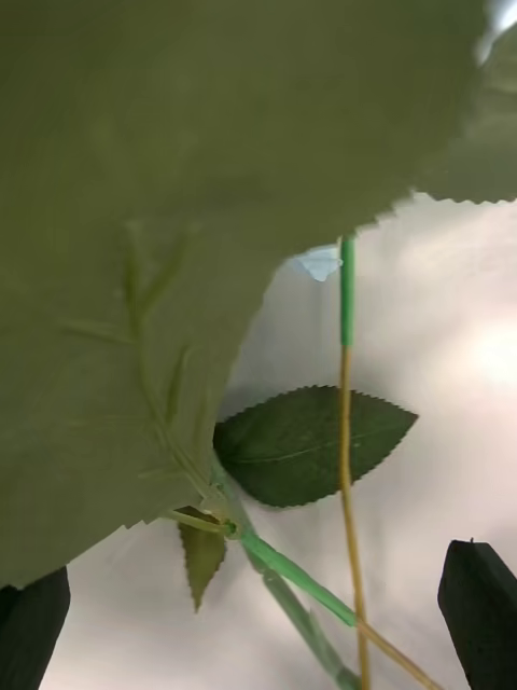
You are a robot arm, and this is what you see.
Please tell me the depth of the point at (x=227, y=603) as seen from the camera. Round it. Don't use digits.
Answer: Fourteen centimetres.
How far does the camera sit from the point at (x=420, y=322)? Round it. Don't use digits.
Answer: Fifteen centimetres.
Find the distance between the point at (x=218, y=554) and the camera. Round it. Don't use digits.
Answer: Fourteen centimetres.
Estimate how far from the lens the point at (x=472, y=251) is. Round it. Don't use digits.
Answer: Sixteen centimetres.
